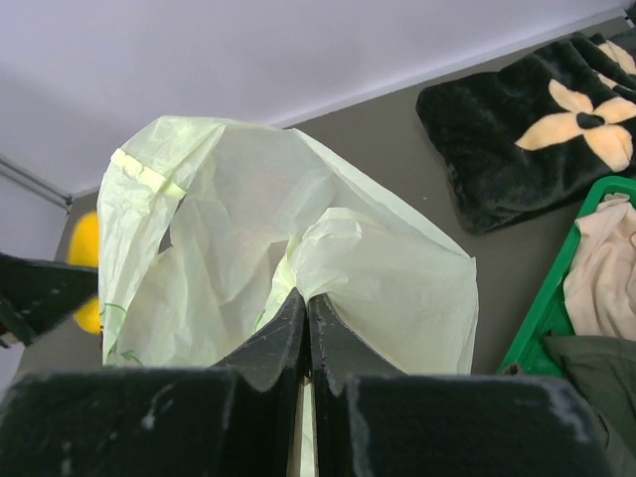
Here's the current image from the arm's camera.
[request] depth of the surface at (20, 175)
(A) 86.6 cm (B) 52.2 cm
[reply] A
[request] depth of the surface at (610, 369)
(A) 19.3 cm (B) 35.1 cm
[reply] B
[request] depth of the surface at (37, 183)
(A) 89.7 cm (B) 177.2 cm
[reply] A
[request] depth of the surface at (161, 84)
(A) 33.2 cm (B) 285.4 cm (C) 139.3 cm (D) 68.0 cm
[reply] D
